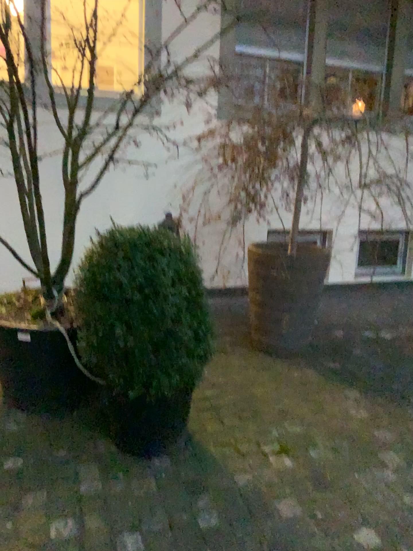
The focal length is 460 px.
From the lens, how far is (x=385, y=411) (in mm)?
2424

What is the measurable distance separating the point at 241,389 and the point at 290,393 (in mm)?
282

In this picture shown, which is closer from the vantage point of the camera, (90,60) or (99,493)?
(99,493)

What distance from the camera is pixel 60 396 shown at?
2.26 metres

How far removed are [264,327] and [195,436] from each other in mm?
1203

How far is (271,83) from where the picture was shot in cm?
244

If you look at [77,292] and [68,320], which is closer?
[77,292]

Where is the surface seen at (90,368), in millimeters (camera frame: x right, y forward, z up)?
(-520, 2057, -445)

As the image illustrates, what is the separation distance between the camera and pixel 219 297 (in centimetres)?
422

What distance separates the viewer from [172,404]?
6.74 ft

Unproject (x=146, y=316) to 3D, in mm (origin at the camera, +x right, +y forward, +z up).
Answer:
(-237, 1816, -187)

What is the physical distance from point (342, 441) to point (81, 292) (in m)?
1.39

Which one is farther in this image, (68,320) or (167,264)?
(68,320)

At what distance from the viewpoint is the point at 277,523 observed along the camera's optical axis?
1808 mm

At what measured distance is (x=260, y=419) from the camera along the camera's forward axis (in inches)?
93.3

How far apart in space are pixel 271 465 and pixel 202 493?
413mm

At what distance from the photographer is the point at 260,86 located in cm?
246

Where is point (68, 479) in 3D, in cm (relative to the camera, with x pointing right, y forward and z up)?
(-57, 191, -88)

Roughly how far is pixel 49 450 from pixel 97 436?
21 cm

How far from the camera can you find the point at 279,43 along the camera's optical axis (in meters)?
4.29

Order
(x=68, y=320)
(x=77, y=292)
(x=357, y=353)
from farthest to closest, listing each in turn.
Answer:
(x=357, y=353) > (x=68, y=320) > (x=77, y=292)

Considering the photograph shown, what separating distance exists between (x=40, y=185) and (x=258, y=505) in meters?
2.96

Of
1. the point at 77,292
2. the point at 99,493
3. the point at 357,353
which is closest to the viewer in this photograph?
the point at 99,493
